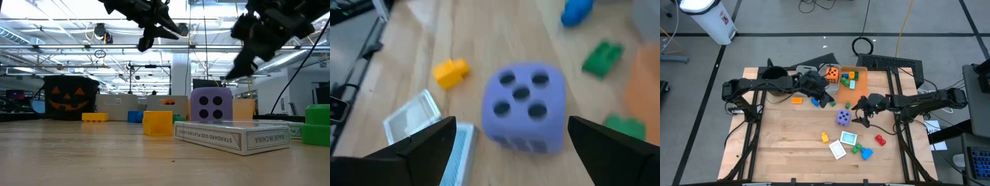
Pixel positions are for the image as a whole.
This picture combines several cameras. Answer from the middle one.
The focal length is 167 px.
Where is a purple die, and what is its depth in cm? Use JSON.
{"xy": [523, 107], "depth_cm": 15.0}
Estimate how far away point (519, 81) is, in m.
0.164
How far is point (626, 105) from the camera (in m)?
0.198
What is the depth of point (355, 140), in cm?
29.8
